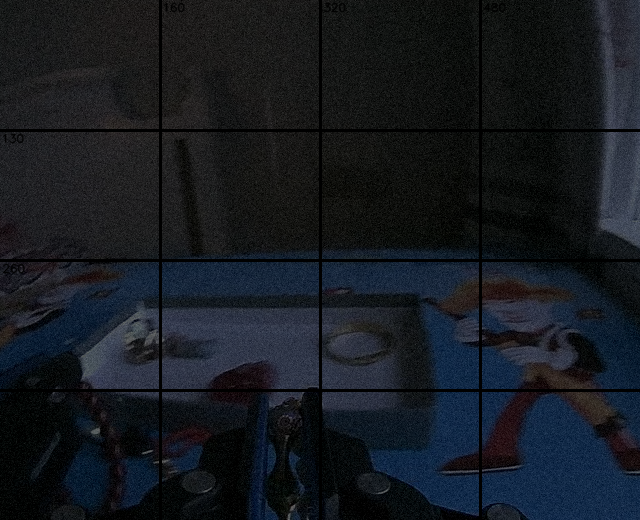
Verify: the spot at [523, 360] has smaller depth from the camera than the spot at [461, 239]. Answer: Yes.
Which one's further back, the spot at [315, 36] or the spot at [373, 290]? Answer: spot at [315, 36]
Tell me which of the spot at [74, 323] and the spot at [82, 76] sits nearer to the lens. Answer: spot at [74, 323]
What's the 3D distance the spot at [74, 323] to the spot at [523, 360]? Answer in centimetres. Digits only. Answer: 49.8
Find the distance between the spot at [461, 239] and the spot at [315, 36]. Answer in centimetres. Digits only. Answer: 65.3
